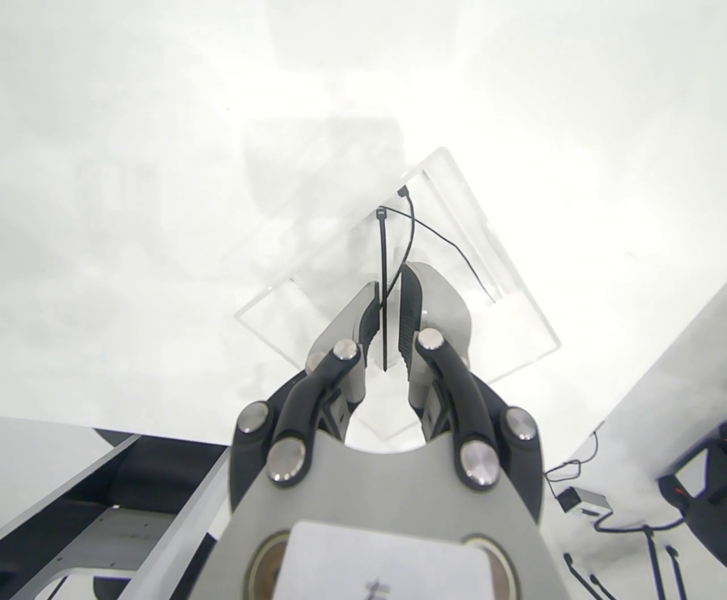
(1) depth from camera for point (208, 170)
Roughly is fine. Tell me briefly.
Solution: The distance from the camera to point (208, 170) is 113 mm.
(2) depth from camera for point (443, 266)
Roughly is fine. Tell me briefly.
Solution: The distance from the camera to point (443, 266) is 137 mm.
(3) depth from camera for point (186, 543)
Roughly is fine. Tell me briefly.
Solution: The distance from the camera to point (186, 543) is 420 mm.
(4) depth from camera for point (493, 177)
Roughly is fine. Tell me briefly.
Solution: The distance from the camera to point (493, 177) is 119 mm.
